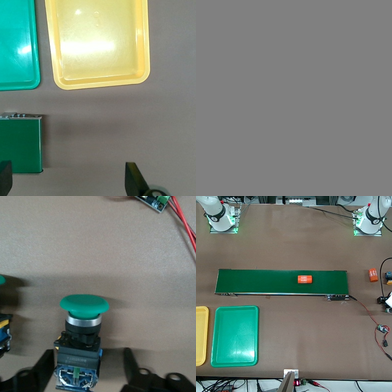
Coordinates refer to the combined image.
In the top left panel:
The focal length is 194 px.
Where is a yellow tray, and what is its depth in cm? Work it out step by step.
Position in the image: (97, 31)
Endpoints: (48, 33), (148, 29)
Size in pixels = √((148 − 48)² + (33 − 29)²) = 100 px
Physical size ≈ 26.6 cm
Distance = focal length × physical size ÷ size in pixels = 194 × 26.6 ÷ 100 = 51.6 cm
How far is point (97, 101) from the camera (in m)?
0.56
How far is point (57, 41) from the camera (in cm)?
52.7
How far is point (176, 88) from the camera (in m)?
0.56
